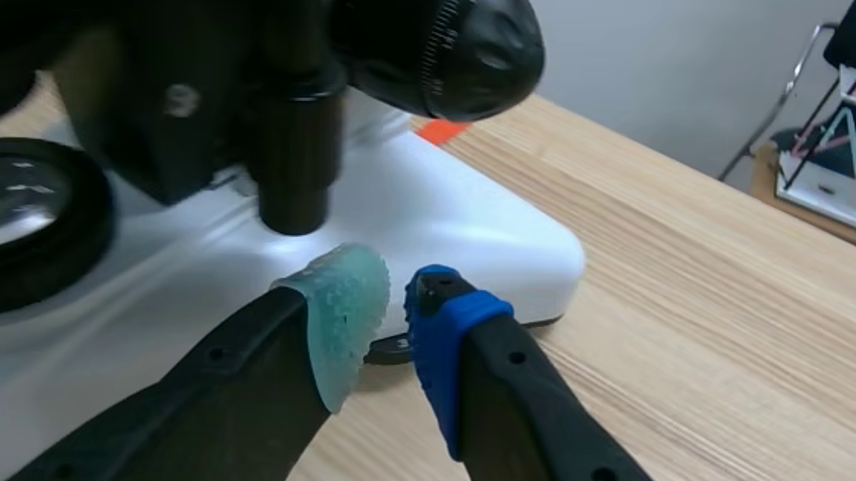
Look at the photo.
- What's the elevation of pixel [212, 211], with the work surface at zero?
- 0.07 m.
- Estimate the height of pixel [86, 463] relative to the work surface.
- 0.14 m.
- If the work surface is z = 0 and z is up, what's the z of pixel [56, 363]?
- 0.06 m.
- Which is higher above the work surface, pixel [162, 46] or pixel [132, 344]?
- Pixel [162, 46].
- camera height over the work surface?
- 0.21 m.
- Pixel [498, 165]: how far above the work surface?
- 0.00 m.
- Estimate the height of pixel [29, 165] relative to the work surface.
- 0.09 m.
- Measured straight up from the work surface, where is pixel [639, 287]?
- 0.00 m.
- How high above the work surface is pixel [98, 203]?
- 0.08 m.
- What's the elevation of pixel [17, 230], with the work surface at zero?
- 0.08 m.
